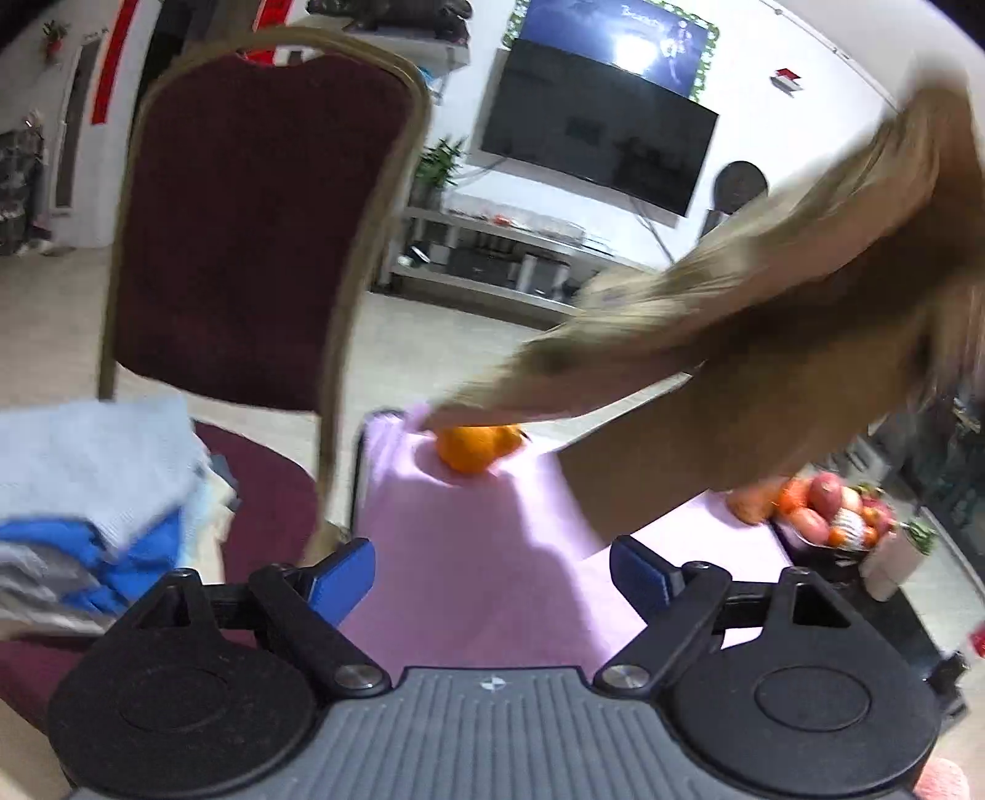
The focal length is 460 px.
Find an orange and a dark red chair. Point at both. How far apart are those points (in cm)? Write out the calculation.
Orange: at (478, 450), depth ≈ 57.8 cm
Dark red chair: at (259, 216), depth ≈ 40.6 cm
Gap in the image plane ≈ 34.5 cm
Depth gap = 57.8 − 40.6 = 17.2 cm
Total distance = √(gap in the image plane² + depth gap²) = √(34.5² + 17.2²) = 38.5 cm
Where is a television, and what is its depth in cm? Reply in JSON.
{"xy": [598, 142], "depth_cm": 206.7}
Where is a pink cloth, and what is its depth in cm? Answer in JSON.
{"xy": [481, 554], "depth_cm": 50.0}
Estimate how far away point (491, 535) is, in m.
0.53
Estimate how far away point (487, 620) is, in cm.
42.7
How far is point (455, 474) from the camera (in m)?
0.61
